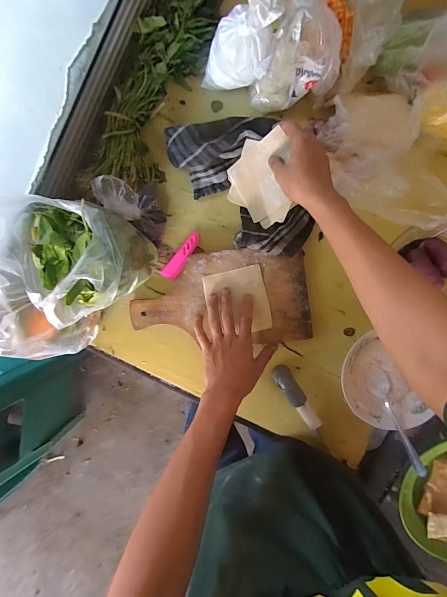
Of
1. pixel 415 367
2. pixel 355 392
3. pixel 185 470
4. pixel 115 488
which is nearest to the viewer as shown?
pixel 415 367

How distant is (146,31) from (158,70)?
61 mm

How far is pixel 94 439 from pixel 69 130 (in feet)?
4.50

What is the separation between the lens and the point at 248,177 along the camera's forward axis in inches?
21.24

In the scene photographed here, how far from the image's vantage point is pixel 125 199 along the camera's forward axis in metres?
0.48

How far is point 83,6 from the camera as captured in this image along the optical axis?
1.944 ft

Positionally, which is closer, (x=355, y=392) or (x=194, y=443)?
(x=194, y=443)

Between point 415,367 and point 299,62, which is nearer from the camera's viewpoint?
point 415,367

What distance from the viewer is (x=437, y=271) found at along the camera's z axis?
20.58 inches

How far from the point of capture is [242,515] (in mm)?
445

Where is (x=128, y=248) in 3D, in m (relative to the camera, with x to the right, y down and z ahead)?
(-0.133, -0.070, 0.465)

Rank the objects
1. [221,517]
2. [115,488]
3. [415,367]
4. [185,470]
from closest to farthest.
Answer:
[415,367] < [185,470] < [221,517] < [115,488]

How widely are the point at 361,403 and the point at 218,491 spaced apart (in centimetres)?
26.5

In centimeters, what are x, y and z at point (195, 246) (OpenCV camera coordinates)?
(-4.9, -9.0, 56.7)

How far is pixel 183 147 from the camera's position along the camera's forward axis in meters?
0.53

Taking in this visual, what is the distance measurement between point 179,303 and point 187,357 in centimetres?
9.7

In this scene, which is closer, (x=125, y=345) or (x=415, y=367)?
(x=415, y=367)

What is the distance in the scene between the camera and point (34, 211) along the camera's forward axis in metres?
0.47

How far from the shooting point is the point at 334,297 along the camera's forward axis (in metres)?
0.57

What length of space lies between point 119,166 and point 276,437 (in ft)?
1.75

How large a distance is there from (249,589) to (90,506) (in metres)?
1.53

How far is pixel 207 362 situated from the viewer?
20.48 inches

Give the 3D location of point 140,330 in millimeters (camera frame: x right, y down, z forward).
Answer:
(-144, 56, 575)
